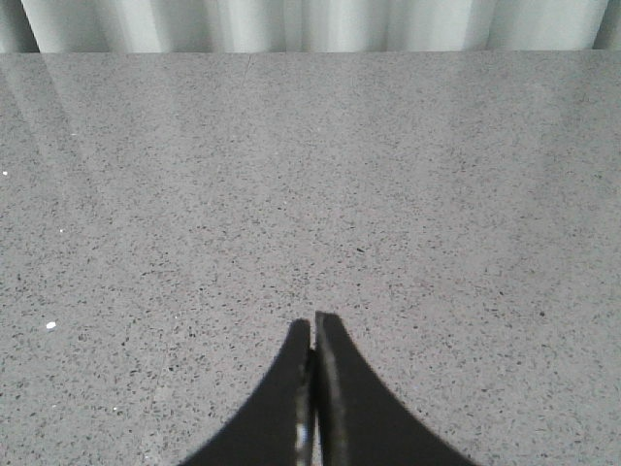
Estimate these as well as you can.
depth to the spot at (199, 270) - 13.5 in
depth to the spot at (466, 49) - 24.8 in
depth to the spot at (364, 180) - 16.5 in
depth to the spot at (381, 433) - 2.7 in
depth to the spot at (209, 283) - 13.1 in
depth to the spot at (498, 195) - 15.8 in
